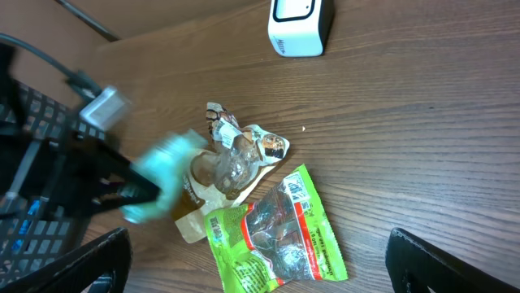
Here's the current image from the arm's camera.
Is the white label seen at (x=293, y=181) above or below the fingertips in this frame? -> above
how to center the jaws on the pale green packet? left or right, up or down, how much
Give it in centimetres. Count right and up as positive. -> [1.9, -17.5]
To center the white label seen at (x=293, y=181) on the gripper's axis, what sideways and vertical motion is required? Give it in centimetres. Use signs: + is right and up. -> [4.6, -11.8]
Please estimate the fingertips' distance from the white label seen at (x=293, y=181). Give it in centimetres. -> 25.9
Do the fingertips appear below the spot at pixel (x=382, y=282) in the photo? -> no
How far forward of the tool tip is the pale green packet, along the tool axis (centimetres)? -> 17.5
